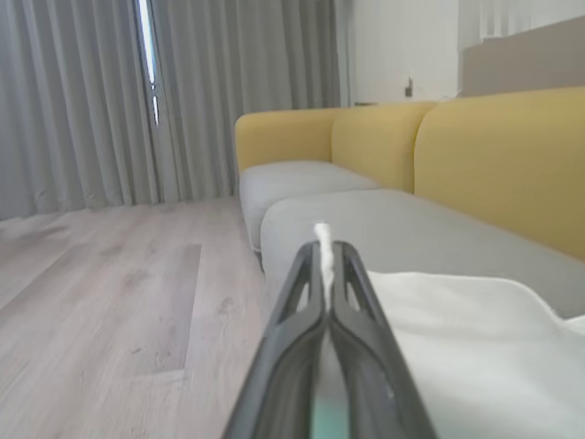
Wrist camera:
<question>Report the depth value at the point at column 567, row 305. No need to be exact.</question>
<answer>0.6 m</answer>
<question>I'd like the distance from the camera to the point at column 269, row 43. No need to be exact.</question>
<answer>3.5 m</answer>
<question>What's the camera-distance offset of the point at column 241, row 14 beyond the point at column 223, row 311? No need to be exact.</question>
<answer>1.9 m</answer>
<question>I need to know: is the point at column 170, row 298 over 0.94 m from the camera?</question>
<answer>yes</answer>
<question>What is the distance between the point at column 241, row 14 and the point at column 567, row 305, measured point to point? No need to be exact.</question>
<answer>3.4 m</answer>
<question>I'm trying to figure out if the point at column 193, row 36 or the point at column 62, row 333 is closer to the camera. Which?</question>
<answer>the point at column 62, row 333</answer>
